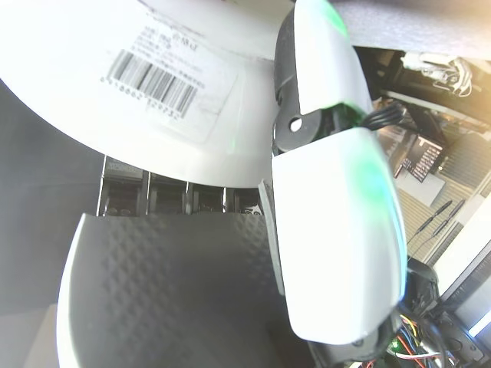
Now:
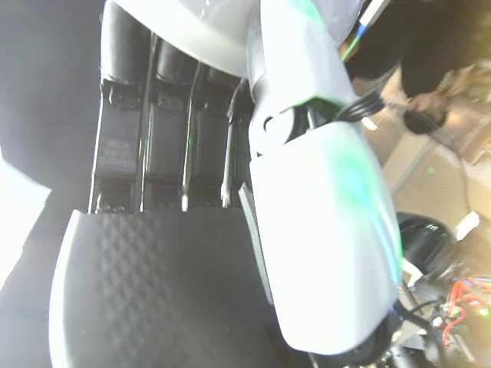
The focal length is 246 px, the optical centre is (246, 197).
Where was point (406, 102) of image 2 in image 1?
hidden
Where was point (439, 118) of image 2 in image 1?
hidden
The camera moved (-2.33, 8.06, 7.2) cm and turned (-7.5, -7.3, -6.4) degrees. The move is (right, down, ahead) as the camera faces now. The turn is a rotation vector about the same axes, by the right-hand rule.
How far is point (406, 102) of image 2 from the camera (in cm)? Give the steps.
Match in image 1: hidden, so can't triangulate
Depth ≈ 125.7 cm
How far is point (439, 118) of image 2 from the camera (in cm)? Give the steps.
Match in image 1: hidden, so can't triangulate
Depth ≈ 115.7 cm
